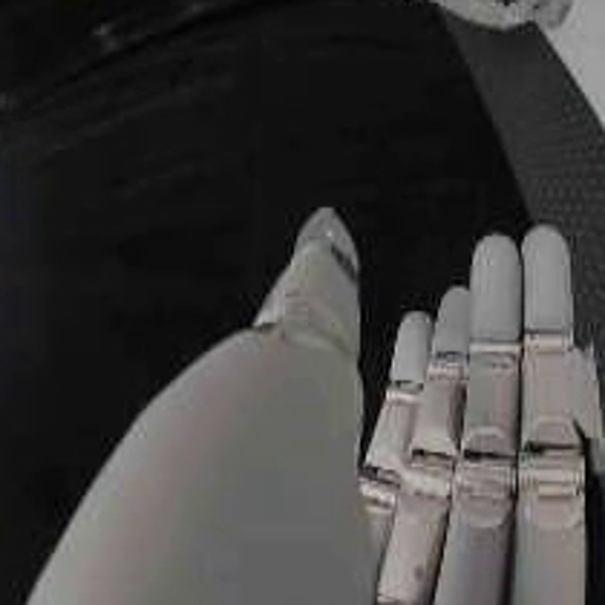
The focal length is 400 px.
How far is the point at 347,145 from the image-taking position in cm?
88.6

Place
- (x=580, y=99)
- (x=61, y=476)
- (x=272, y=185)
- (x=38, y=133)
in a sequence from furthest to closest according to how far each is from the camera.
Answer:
(x=38, y=133), (x=272, y=185), (x=61, y=476), (x=580, y=99)

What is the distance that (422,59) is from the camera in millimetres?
1013

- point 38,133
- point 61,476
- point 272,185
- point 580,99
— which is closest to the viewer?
point 580,99

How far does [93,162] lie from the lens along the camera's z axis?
40.91 inches

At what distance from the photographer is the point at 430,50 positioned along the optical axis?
103.1cm

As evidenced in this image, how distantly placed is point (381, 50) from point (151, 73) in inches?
29.45

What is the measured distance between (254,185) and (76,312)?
460 mm

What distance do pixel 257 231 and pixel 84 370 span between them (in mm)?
422

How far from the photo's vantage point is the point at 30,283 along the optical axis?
86.2cm

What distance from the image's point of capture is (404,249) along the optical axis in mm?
731

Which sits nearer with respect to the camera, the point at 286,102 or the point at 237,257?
the point at 237,257

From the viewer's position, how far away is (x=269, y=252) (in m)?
0.774

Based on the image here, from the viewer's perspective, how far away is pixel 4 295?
0.865m

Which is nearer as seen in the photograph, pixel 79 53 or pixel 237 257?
pixel 237 257

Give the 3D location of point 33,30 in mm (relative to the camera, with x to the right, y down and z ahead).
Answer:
(-1030, -899, 1213)

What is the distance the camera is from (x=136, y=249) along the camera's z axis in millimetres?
843

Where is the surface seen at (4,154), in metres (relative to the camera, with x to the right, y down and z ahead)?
(-1.108, -0.492, 1.203)

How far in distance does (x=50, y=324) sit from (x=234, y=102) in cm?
66.1

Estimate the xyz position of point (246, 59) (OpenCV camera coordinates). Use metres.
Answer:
(-0.167, -0.604, 1.134)

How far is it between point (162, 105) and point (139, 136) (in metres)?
0.118

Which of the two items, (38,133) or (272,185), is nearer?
(272,185)

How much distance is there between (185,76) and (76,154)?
390 millimetres
